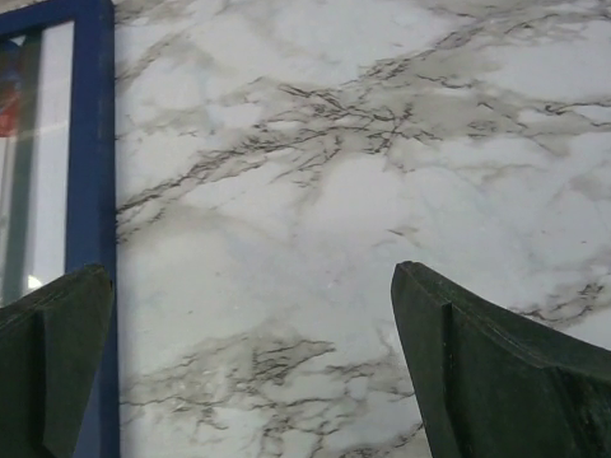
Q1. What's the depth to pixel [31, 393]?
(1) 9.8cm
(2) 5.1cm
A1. 1

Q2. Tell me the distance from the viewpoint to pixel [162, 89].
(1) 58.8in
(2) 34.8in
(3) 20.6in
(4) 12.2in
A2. 4

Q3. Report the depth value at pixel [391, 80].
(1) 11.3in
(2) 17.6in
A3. 1

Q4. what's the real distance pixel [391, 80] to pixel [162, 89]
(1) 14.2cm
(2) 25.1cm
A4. 1

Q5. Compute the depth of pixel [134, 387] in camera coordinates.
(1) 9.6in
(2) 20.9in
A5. 1

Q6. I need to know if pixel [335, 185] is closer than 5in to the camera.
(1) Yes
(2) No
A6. 2

